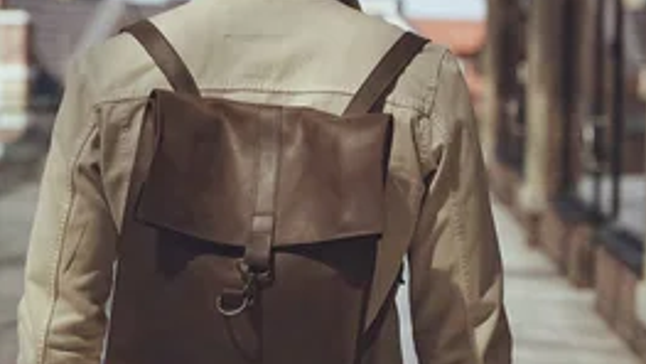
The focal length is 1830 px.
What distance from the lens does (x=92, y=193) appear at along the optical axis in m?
2.52

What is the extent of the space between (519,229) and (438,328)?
16433 millimetres

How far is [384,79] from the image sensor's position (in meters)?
2.43

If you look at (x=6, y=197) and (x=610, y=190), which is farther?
(x=610, y=190)

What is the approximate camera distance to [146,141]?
2.40 metres

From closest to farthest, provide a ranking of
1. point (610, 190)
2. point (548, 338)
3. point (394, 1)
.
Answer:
point (548, 338)
point (610, 190)
point (394, 1)

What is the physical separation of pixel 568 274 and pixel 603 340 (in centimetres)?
299

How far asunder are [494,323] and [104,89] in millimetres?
623

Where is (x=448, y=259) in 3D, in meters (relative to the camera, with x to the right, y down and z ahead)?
(0.17, 0.10, 2.47)

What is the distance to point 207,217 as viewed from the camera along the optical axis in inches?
92.8

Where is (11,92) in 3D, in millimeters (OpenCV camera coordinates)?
(-8872, -2549, 51496)

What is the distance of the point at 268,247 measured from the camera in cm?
233

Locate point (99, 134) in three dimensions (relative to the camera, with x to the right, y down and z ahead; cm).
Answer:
(-31, -7, 251)

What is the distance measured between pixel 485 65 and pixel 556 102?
11.2 meters

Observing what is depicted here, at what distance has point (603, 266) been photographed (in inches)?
475

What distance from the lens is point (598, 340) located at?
11.3 meters

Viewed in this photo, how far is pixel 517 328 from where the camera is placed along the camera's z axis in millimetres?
11774

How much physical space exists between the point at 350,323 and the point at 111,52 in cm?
52

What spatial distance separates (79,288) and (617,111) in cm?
1075

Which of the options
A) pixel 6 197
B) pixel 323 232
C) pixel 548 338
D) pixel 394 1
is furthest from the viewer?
pixel 394 1

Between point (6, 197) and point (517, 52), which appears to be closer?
point (6, 197)

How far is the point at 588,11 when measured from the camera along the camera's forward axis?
1556cm
